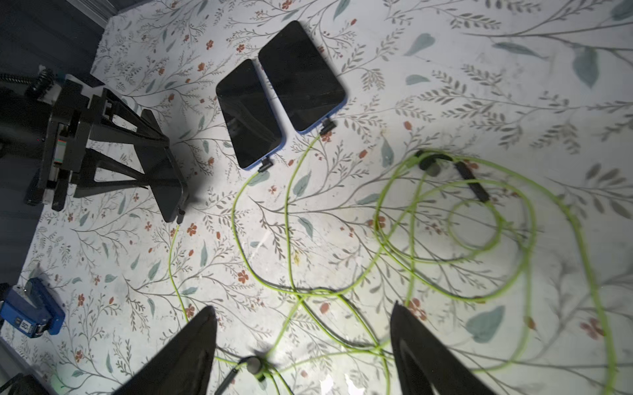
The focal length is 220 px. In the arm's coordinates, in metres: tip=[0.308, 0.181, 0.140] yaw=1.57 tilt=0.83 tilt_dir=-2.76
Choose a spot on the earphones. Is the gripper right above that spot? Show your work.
Earphones: at (287, 218)
Going straight down, the gripper lands at: (359, 290)
Gap right in the image ≈ -0.078 m
Gap up in the image ≈ 0.069 m
Image right, in the arm's axes = (cos(yaw), sin(yaw)) = (cos(1.57), sin(1.57)) = (0.001, 1.000)
Image up, in the arm's axes = (-sin(yaw), cos(yaw)) = (-1.000, 0.001)
Move = gap right · image right + gap up · image up = -0.078 · (0.001, 1.000) + 0.069 · (-1.000, 0.001) = (-0.069, -0.078) m
Target = tip + move = (0.308, 0.181) + (-0.069, -0.078) = (0.239, 0.103) m
Distance to move = √((-0.069)² + (-0.078)²) = 0.104 m
Lined up (within 0.02 m)? 0.104 ≥ 0.02, so no
